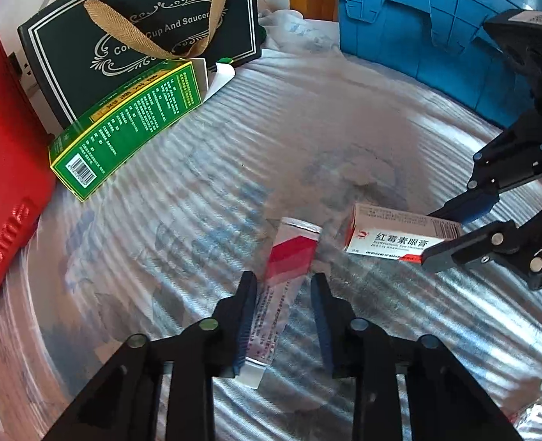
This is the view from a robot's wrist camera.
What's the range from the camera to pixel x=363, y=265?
12.9 cm.
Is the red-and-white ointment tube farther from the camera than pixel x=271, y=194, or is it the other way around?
Pixel x=271, y=194.
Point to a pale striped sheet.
x=203, y=188
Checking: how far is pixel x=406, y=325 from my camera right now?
10.8 cm.
